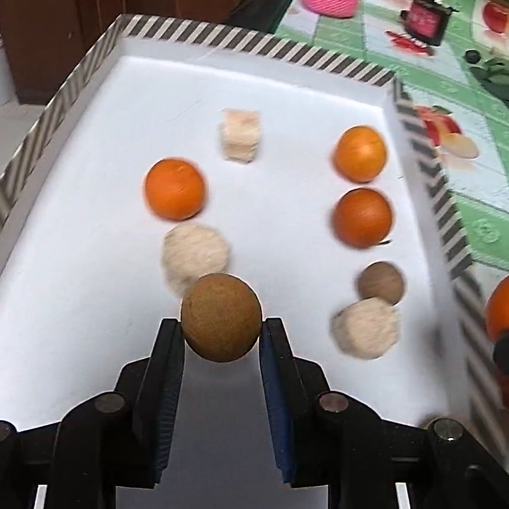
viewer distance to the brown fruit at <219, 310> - 4.3in
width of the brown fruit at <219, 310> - 1.0in
